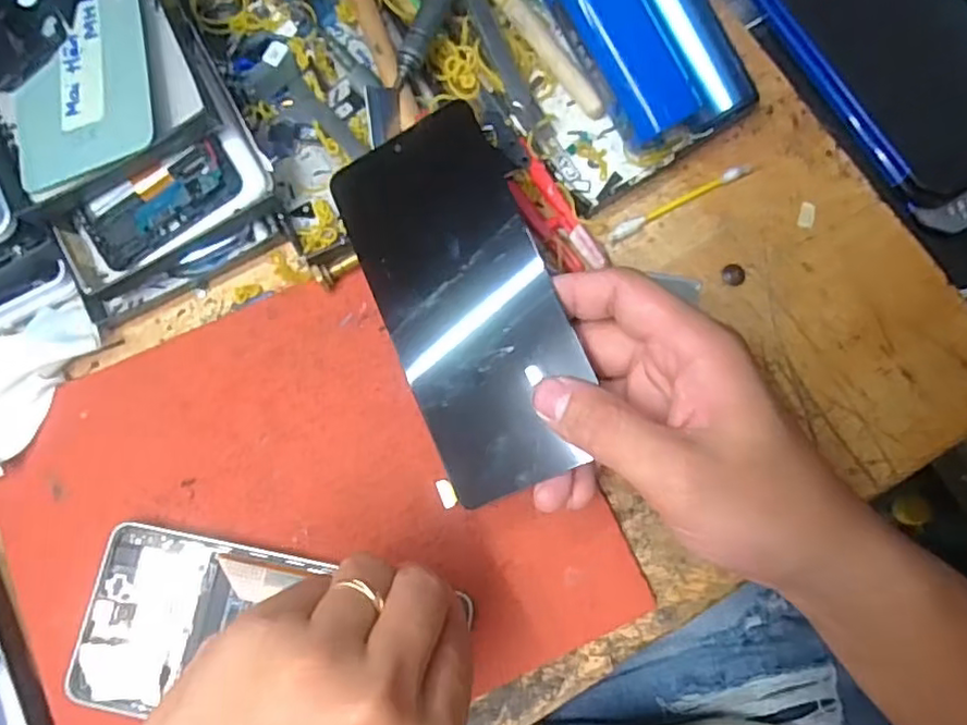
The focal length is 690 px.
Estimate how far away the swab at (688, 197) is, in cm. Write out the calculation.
Edge pixels: (607, 240), (748, 166)
True size ≈ 7.6 cm
Size in pixels = √((748 − 607)² + (240 − 166)²) = 159 px
Depth = focal length × true size / size in pixels = 690 × 7.6 / 159 = 33.0 cm
